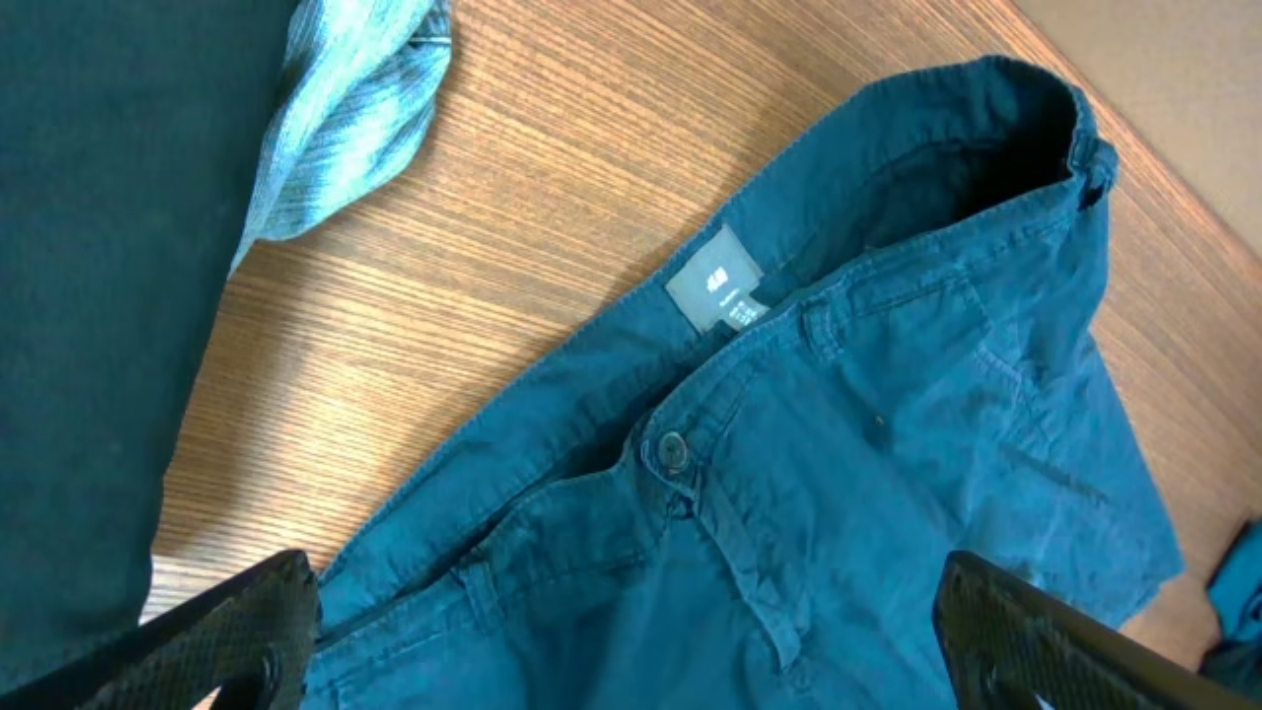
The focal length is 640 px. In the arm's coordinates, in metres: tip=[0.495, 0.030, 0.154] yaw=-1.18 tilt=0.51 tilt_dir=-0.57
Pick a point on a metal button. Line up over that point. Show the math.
Metal button: pixel (673, 446)
Spot straight below the gripper: (450, 375)
Error right in the image ≈ 0.076 m
Error up in the image ≈ -0.026 m
Image right, in the arm's axes = (cos(yaw), sin(yaw)) = (cos(-1.18), sin(-1.18)) = (0.381, -0.925)
Image up, in the arm's axes = (-sin(yaw), cos(yaw)) = (0.925, 0.381)
Move = error right × image right + error up × image up = 0.076 × (0.381, -0.925) + (-0.026) × (0.925, 0.381) = (0.005, -0.080) m
Target = tip + move = (0.495, 0.030) + (0.005, -0.080) = (0.500, -0.050) m
Distance to move = √(0.005² + (-0.080)²) = 0.080 m
Lined up before the move (within 0.02 m)? 0.080 ≥ 0.02, so no
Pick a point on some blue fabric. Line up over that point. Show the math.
Blue fabric: pixel (369, 46)
Spot straight below the gripper: (450, 375)
Error right in the image ≈ -0.025 m
Error up in the image ≈ 0.104 m
Image right, in the arm's axes = (cos(yaw), sin(yaw)) = (cos(-1.18), sin(-1.18)) = (0.381, -0.925)
Image up, in the arm's axes = (-sin(yaw), cos(yaw)) = (0.925, 0.381)
Move = error right × image right + error up × image up = -0.025 × (0.381, -0.925) + 0.104 × (0.925, 0.381) = (0.087, 0.063) m
Target = tip + move = (0.495, 0.030) + (0.087, 0.063) = (0.582, 0.093) m
Distance to move = √(0.087² + 0.063²) = 0.107 m
Lined up before the move (within 0.02 m)? 0.107 ≥ 0.02, so no
